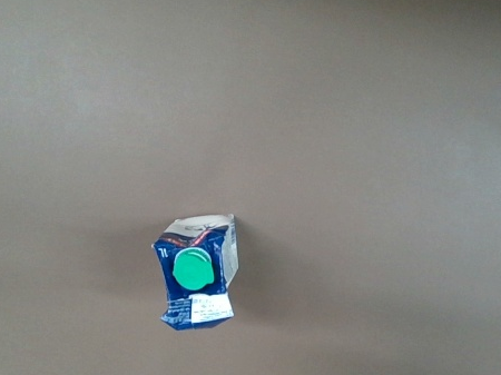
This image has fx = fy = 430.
Width across the green cap at (194,274), please.
A: 3.3 cm
B: 9.1 cm
C: 5.5 cm

A: 3.3 cm

please estimate depth for the green cap at (194,274)
A: 16.9 cm
B: 34.7 cm
C: 8.2 cm
D: 4.0 cm

B: 34.7 cm

